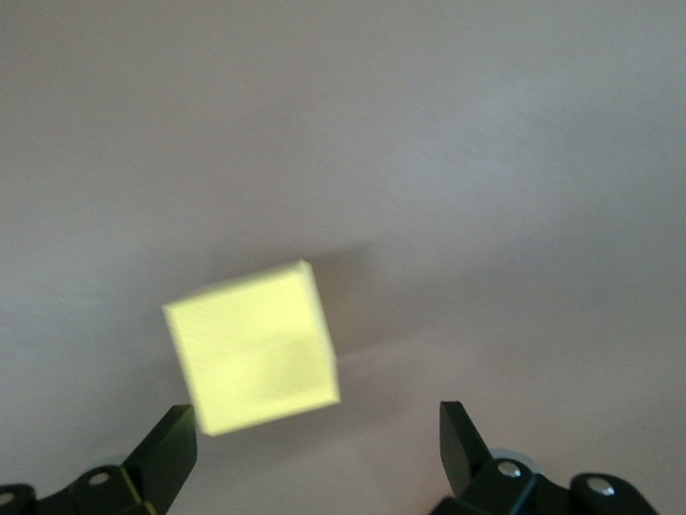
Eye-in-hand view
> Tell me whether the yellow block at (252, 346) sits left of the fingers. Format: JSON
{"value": true}
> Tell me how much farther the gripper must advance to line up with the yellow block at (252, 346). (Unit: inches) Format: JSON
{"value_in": 0.8}
